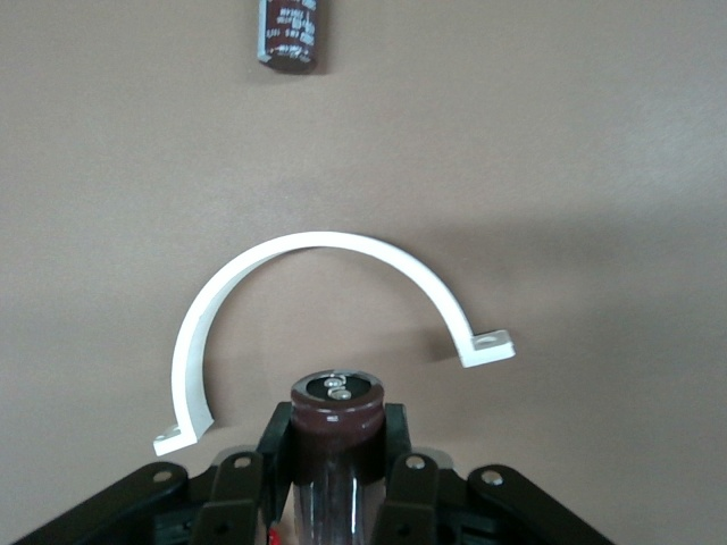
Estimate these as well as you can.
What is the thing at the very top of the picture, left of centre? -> It's a dark brown cylinder with pale printing on it, probably a capacitor, partly cut off by the edge of the picture.
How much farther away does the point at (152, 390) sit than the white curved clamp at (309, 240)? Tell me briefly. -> Just about 4cm.
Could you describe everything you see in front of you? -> My black gripper is holding a dark brown cylinder with two metal terminals on its top, which looks like a capacitor. Just beyond it, a white curved bracket lies on a plain beige-grey surface, and part of another dark cylinder with pale printing shows at the top edge.
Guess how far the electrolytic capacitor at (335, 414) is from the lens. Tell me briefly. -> Approximately 13cm.
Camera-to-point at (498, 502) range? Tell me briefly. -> 10cm or so.
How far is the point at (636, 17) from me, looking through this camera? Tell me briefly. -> Estimated at 22cm.
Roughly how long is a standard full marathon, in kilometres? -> About 42.2 kilometres
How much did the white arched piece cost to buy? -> I can't tell what it cost just by looking at it.
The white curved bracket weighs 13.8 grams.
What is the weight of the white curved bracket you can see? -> The white curved bracket weighs 13.8 grams.
